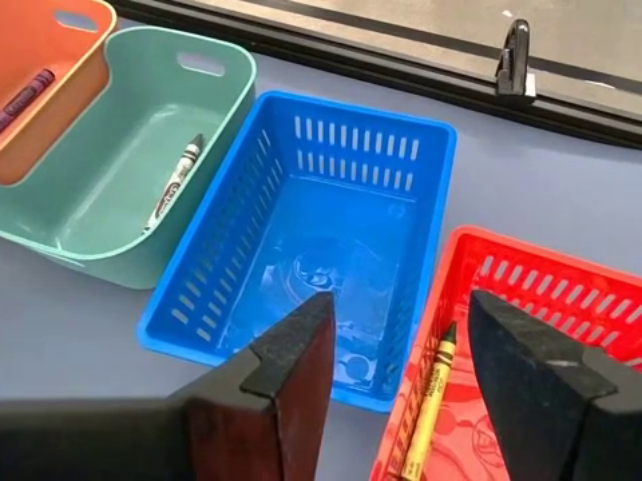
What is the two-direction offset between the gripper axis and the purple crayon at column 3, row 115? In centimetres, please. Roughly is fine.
The gripper should go 26 cm to the left and 3 cm up.

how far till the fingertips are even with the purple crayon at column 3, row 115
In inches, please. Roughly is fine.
Roughly 8 in.

